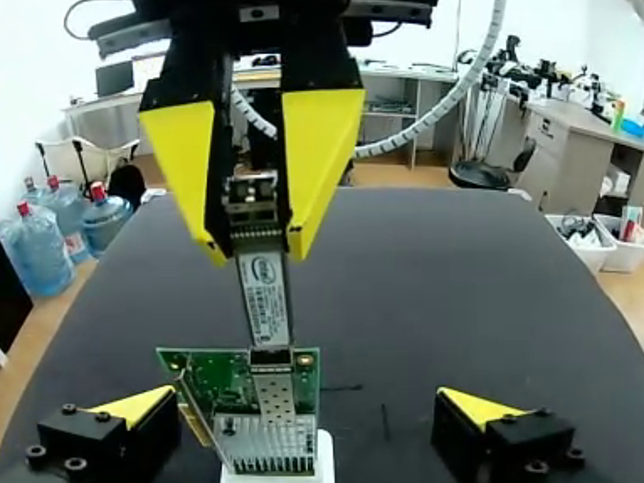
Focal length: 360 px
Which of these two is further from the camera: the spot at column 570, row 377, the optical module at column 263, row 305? spot at column 570, row 377
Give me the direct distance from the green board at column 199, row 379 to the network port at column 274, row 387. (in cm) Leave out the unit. 3.3
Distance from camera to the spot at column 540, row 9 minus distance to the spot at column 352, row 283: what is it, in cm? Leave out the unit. 166.1
